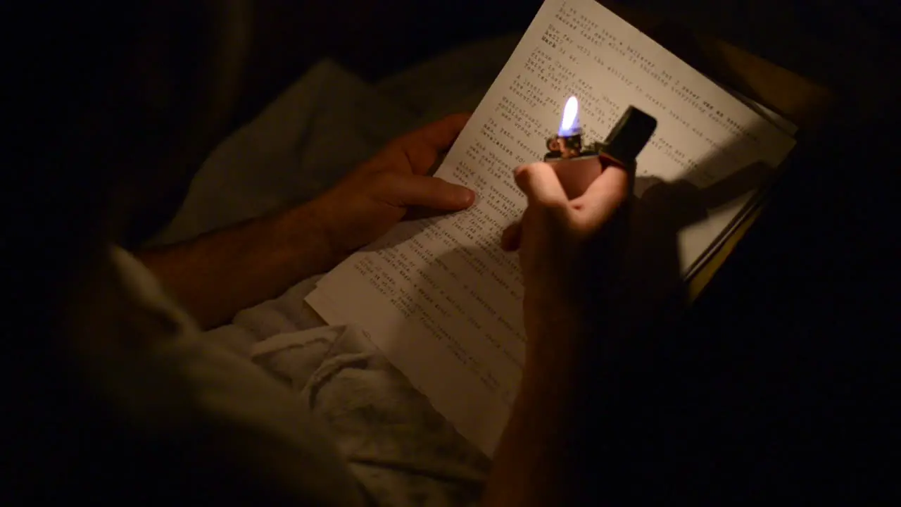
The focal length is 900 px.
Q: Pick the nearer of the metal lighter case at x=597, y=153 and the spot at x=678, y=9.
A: metal lighter case at x=597, y=153
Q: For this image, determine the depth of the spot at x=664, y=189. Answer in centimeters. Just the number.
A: 54
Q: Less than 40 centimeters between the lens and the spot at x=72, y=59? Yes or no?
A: Yes.
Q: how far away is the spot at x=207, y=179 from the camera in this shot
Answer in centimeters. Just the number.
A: 70
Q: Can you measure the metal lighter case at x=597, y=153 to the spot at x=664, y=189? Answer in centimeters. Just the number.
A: 6
